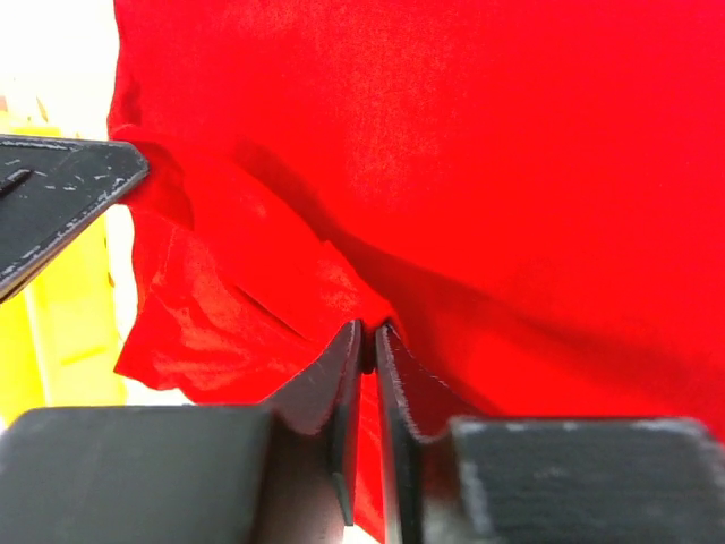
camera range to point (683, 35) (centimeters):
11
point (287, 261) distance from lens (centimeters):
20
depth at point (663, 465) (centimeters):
3
